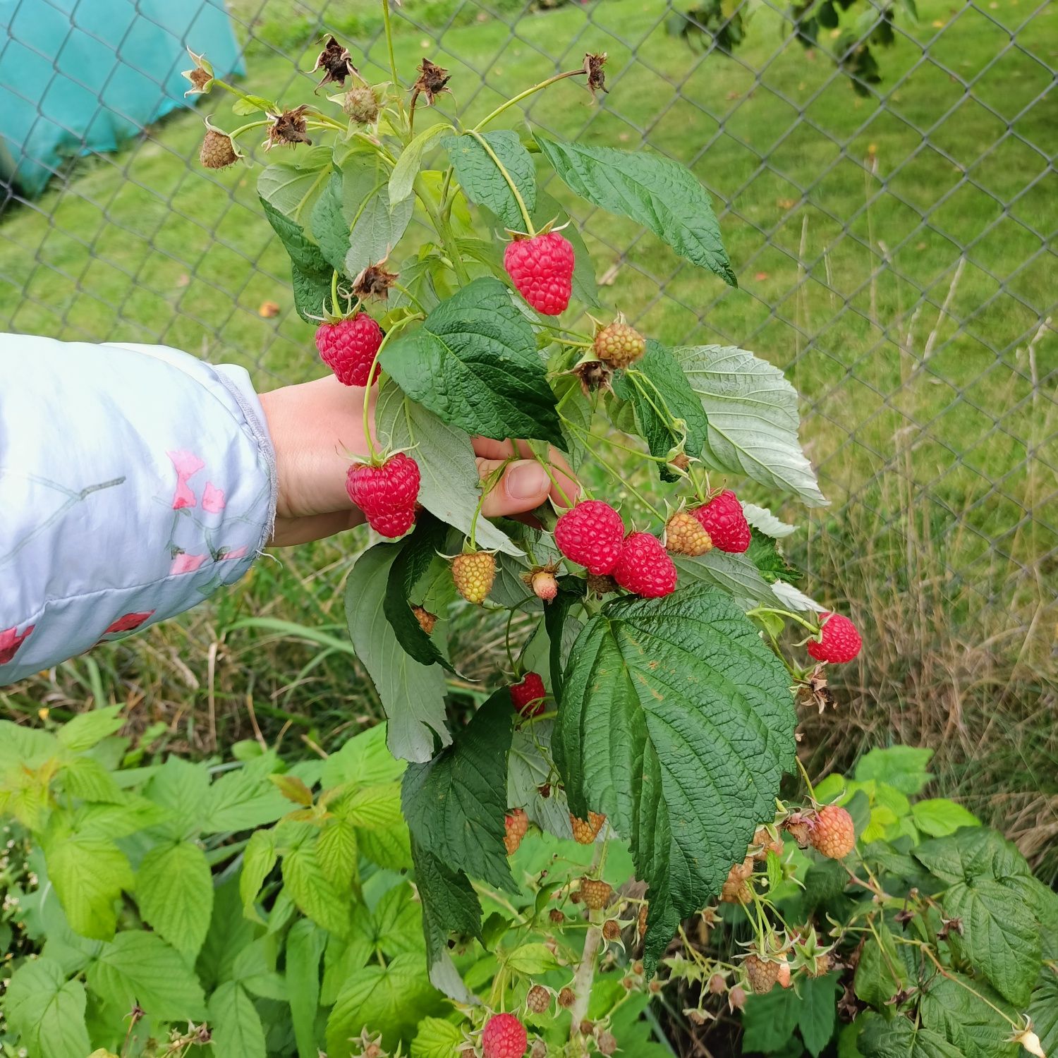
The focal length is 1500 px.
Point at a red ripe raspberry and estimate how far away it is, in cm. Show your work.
Pixel: (386, 493)
Endpoints: (379, 467), (397, 535)
Apparent size = sqrt((397 - 379)^2 + (535 - 467)^2) = 70 px
Physical size ≈ 2.1 cm
Depth = focal length * physical size / apparent size = 1500 * 2.1 / 70 = 45.0 cm
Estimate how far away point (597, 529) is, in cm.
44.6
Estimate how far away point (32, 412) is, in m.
0.520
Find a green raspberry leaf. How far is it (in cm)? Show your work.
Pixel: (676, 723)
Endpoints: (654, 964), (670, 596)
Apparent size = sqrt((670 - 654)^2 + (964 - 596)^2) = 368 px
Physical size ≈ 10.6 cm
Depth = focal length * physical size / apparent size = 1500 * 10.6 / 368 = 43.2 cm
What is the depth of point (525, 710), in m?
0.524
